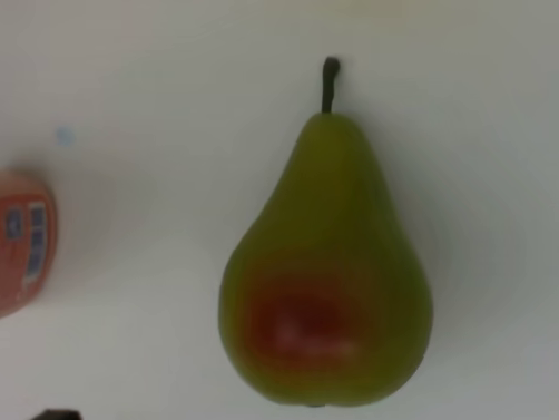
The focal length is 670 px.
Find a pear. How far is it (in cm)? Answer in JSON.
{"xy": [324, 280], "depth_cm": 19.8}
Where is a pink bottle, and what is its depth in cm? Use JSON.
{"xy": [13, 245], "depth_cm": 23.9}
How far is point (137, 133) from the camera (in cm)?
26.1
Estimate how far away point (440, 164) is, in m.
0.255
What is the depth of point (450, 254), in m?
0.260
